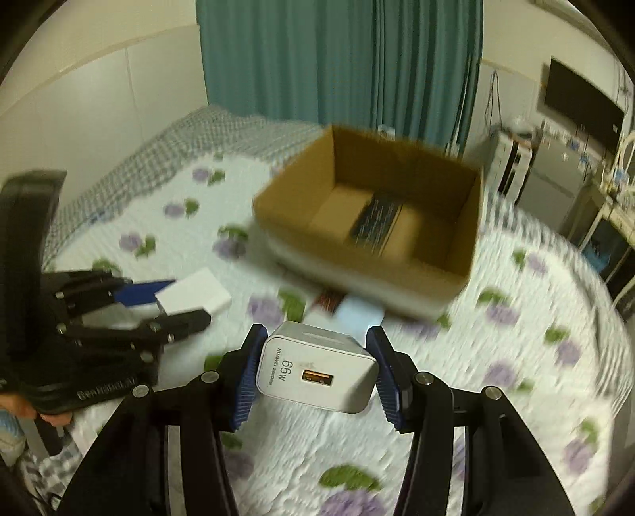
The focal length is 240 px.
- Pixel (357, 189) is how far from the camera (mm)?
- It's roughly 380 millimeters from the lens.
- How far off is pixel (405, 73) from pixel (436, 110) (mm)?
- 422 millimeters
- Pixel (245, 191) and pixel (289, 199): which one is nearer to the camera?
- Pixel (289, 199) is closer to the camera.
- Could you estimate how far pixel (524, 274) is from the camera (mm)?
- That's 258 millimeters.
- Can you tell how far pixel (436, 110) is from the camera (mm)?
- Estimated at 1573 millimeters.
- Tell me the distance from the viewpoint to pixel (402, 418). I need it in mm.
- The depth is 65 millimeters.
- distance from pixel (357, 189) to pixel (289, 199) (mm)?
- Around 142 millimeters.
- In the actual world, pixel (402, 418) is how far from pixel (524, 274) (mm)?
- About 333 millimeters apart.
